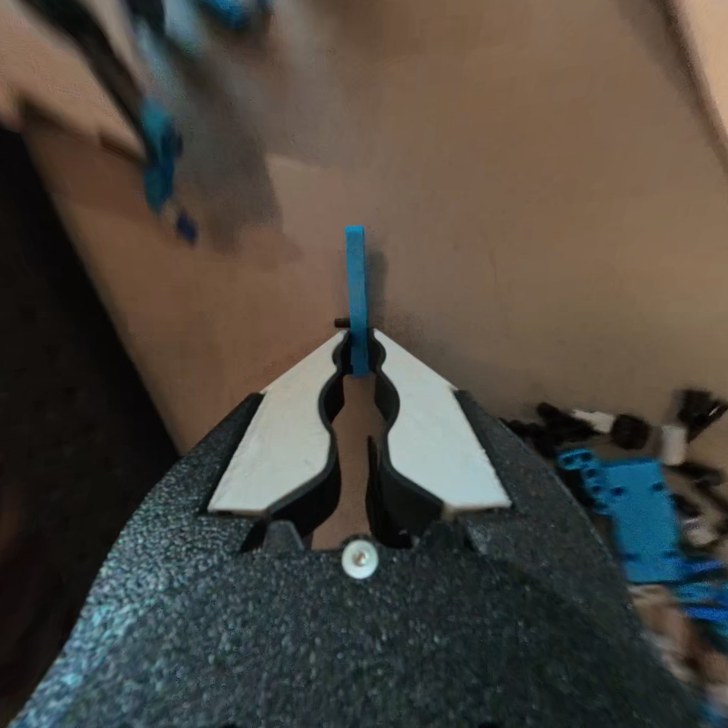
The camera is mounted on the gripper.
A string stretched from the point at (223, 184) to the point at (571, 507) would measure 200 mm.
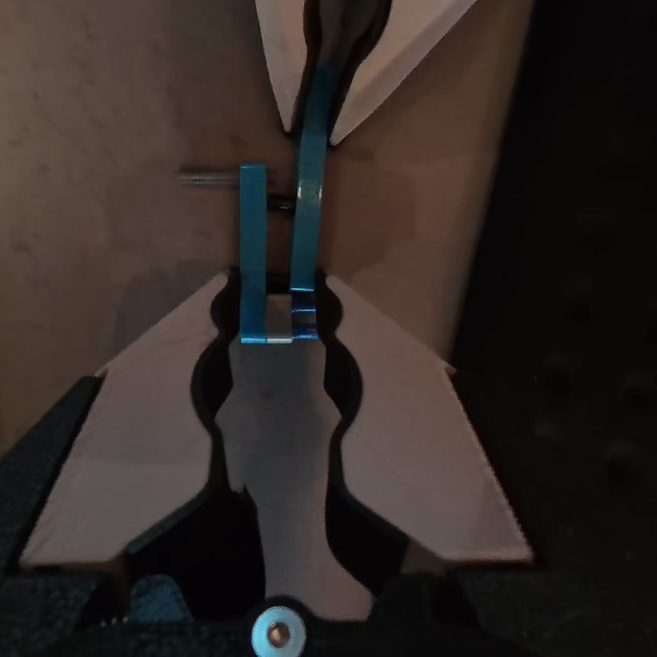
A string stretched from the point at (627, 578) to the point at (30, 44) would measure 192 mm.
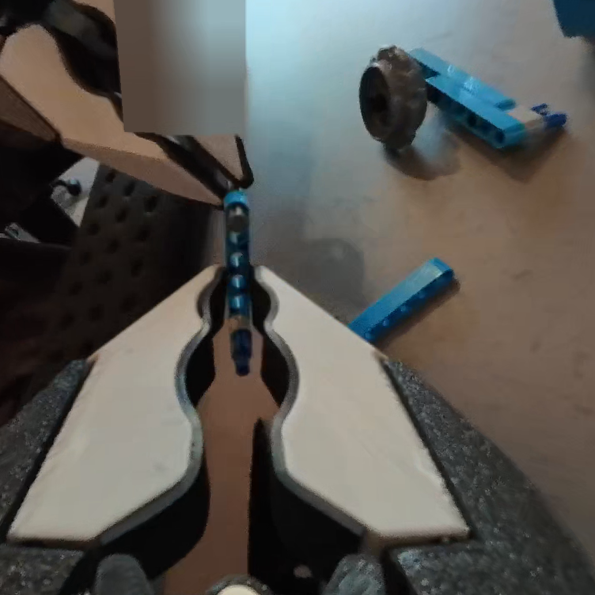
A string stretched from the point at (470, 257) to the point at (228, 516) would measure 130 mm.
